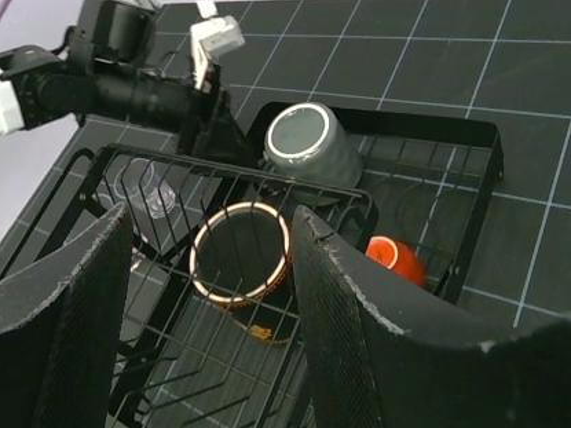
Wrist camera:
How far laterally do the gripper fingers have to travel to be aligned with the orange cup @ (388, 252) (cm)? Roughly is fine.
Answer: The left-right offset of the orange cup @ (388, 252) with respect to the end effector is 15 centimetres to the right.
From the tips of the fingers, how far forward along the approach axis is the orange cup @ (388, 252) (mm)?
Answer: The fingertips would come level with the orange cup @ (388, 252) after a forward move of 162 millimetres.
